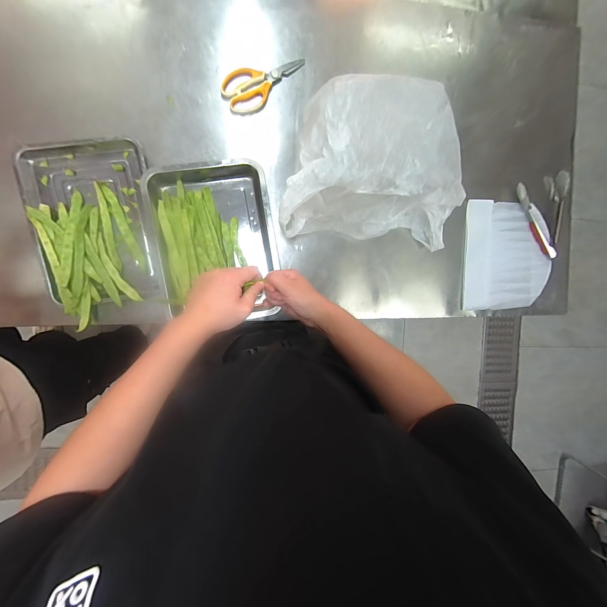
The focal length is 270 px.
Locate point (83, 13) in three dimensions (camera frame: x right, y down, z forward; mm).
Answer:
(-476, -628, 589)

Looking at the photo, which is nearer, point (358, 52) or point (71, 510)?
point (71, 510)

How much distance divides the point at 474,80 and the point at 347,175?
20.29 inches

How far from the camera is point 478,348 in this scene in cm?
175.6

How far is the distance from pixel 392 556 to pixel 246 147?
733mm

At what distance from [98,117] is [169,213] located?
260 mm

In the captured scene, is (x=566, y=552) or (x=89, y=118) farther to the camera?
(x=89, y=118)

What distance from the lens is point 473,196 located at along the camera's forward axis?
0.742 m

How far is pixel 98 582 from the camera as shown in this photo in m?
0.159

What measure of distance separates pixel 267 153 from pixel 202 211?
20.7 centimetres

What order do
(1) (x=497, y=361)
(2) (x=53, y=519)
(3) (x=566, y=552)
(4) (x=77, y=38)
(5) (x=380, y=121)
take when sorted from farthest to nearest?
(1) (x=497, y=361)
(4) (x=77, y=38)
(5) (x=380, y=121)
(2) (x=53, y=519)
(3) (x=566, y=552)

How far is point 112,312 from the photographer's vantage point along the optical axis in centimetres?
64.2

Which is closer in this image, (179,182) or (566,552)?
(566,552)

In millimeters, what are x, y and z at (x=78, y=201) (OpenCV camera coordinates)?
(-494, -224, 598)

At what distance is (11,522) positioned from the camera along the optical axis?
0.263 meters

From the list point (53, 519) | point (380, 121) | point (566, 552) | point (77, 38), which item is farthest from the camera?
point (77, 38)

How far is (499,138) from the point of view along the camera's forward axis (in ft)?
2.183

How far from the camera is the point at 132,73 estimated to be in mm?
605

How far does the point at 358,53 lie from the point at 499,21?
0.395 meters

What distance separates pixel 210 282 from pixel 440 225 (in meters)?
0.567

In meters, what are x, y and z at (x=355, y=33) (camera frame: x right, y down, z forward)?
(0.127, -0.659, 0.663)

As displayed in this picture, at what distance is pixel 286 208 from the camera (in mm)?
557

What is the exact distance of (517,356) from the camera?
1883mm
